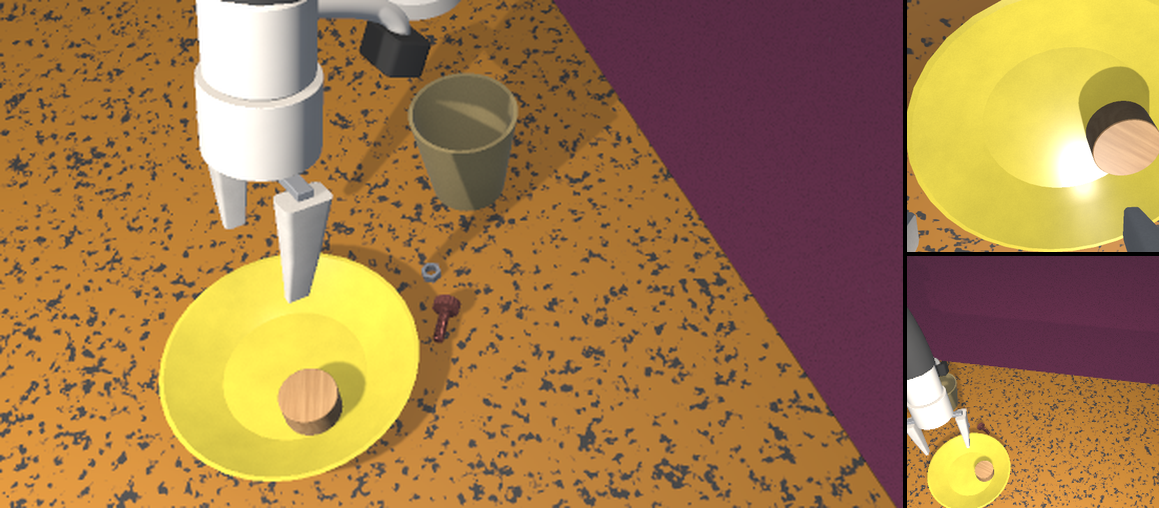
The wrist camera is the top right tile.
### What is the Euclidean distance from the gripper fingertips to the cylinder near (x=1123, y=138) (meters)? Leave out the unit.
0.090

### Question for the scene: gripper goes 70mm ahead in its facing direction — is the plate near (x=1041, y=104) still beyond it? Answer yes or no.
Yes.

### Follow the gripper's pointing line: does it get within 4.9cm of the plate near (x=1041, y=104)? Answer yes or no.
Yes.

